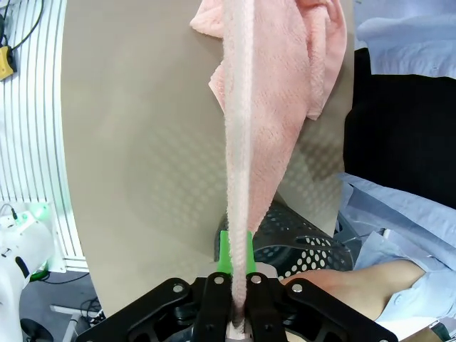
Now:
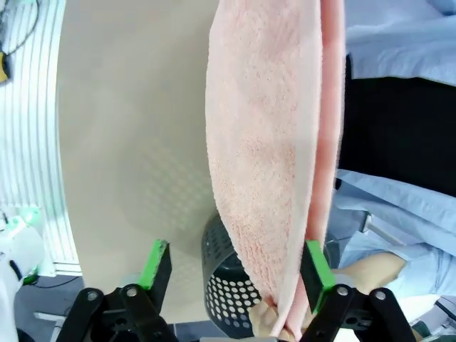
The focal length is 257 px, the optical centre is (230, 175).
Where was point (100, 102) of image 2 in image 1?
[105, 93]
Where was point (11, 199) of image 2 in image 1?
[20, 195]
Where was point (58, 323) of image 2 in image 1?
[73, 317]
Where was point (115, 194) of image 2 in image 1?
[123, 189]
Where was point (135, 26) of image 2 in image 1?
[139, 11]
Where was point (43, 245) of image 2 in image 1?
[53, 241]
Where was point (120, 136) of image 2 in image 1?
[127, 127]
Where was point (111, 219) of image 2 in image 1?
[119, 215]
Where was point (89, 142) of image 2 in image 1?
[94, 135]
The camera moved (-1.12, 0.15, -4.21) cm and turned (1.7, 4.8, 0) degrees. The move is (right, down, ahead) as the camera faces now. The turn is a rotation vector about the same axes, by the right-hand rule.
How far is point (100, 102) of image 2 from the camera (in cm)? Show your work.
Same point in image 1: (105, 93)
Lens distortion: too large to triangulate
Depth by eye ≈ 44.2 cm
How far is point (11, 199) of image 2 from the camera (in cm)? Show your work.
Same point in image 1: (20, 195)
Lens distortion: too large to triangulate
Depth by eye ≈ 55.6 cm
